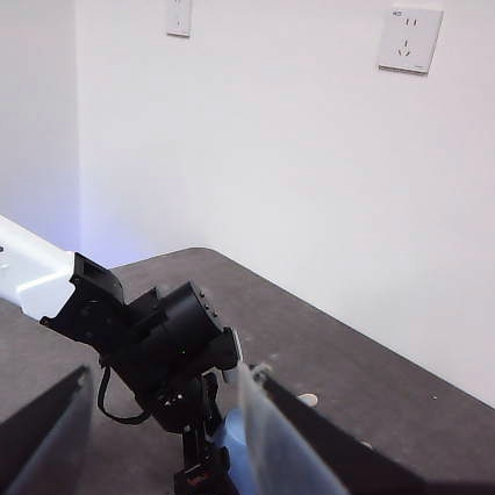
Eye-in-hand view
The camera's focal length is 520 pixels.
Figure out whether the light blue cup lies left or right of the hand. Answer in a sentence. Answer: Compared with the jaws, the light blue cup is off to the right.
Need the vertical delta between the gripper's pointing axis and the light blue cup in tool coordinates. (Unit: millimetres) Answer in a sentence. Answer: The gripper's vertical error to the light blue cup, expressed in its own frame, is 260 mm down.
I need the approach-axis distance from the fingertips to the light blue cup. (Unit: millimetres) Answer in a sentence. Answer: The forward offset of the light blue cup from the gripper's fingertips along the approach axis is 321 mm.
